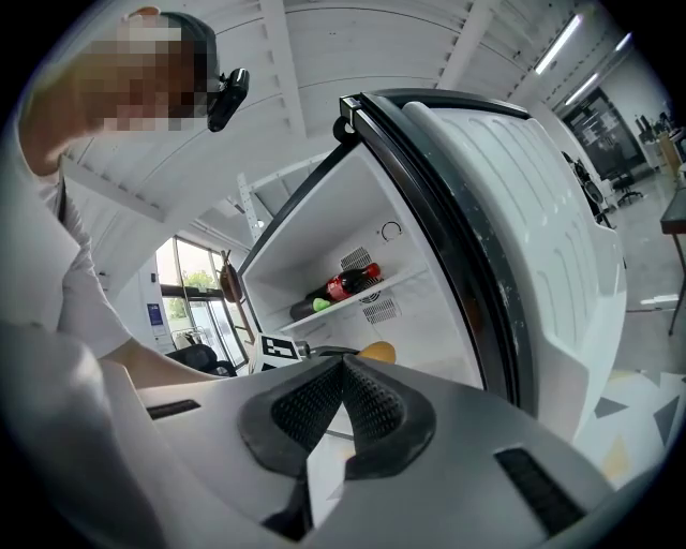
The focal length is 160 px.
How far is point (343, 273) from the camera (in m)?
0.36
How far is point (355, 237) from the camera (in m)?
0.40
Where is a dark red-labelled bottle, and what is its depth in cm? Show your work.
Pixel: (348, 283)
Endpoints: (338, 274), (351, 296)
Size in the image = sqrt((351 - 338)^2 + (296 - 274)^2) = 26 px
True size ≈ 5.8 cm
Distance from the camera = focal length * true size / size in the image = 160 * 5.8 / 26 = 35.7 cm
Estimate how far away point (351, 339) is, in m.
0.47
